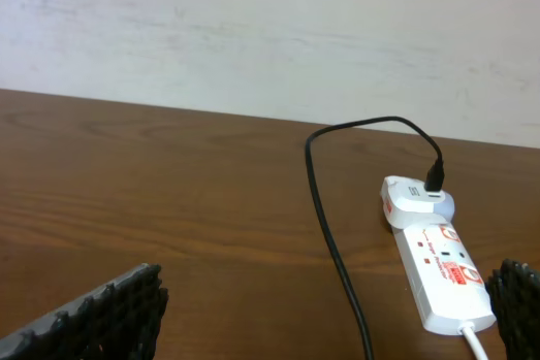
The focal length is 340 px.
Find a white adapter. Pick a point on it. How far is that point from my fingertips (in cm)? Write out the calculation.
Where the fingertips would meet: at (318, 295), depth ≈ 9.5 cm
White adapter: at (451, 297), depth ≈ 28.4 cm
Forward = object depth - fingertip depth = 28.4 - 9.5 = 18.9 cm
Right of the fingertips ≈ 11.3 cm
Down from the fingertips ≈ 7.2 cm
Total distance = sqrt(forward^2 + right^2 + down^2) = sqrt(18.9^2 + 11.3^2 + 7.2^2) = 23.2 cm
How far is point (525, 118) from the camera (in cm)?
61.6
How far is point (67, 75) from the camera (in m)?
0.57
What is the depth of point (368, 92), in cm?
58.9
